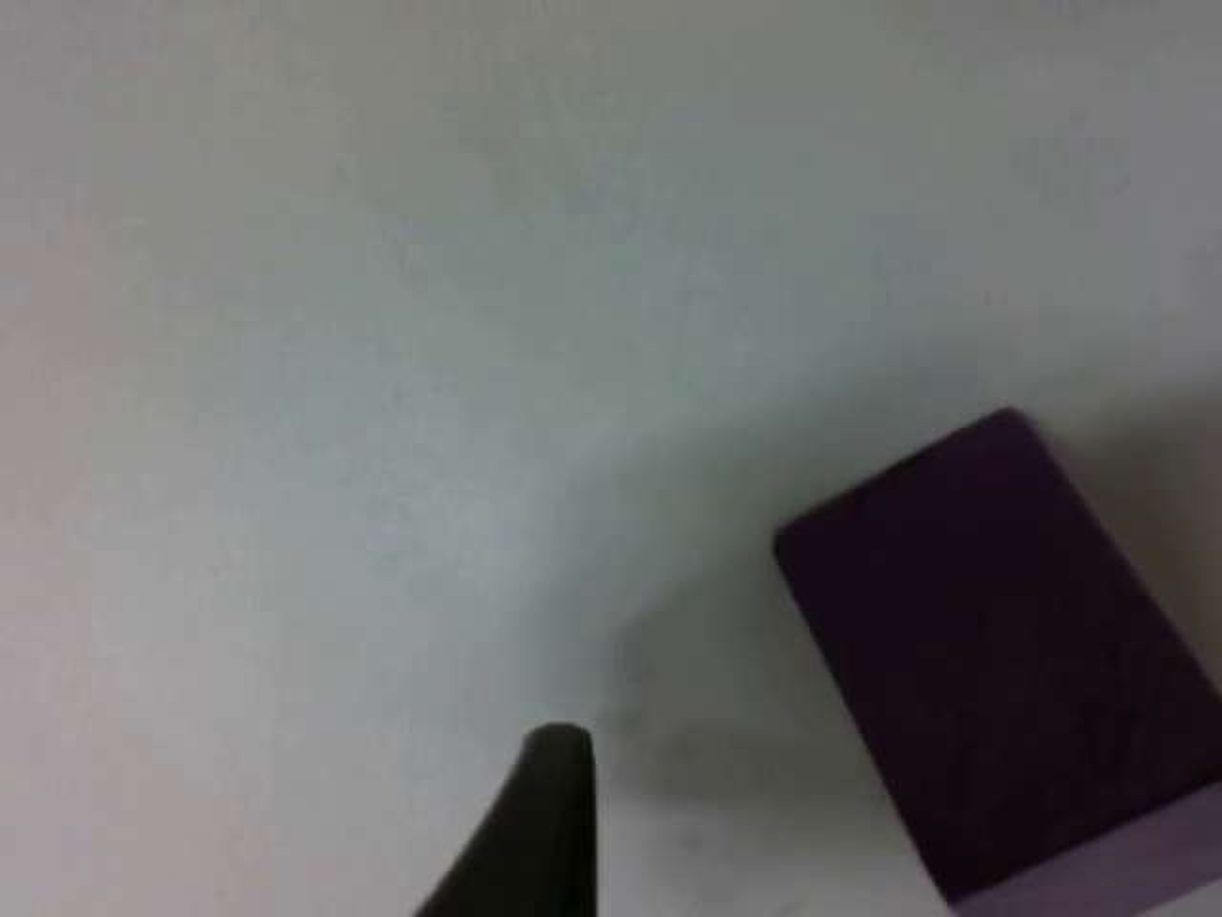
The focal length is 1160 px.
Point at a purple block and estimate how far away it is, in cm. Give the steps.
Pixel: (1037, 715)
Endpoints: (874, 761), (1163, 617)
Span in pixels = √((1163 - 874)² + (761 - 617)²) = 323 px
True span ≈ 2.9 cm
Depth = focal length · true span / span in pixels = 1160 · 2.9 / 323 = 10.4 cm
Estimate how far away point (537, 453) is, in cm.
12.9
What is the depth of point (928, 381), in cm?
12.4
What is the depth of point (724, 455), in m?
0.128
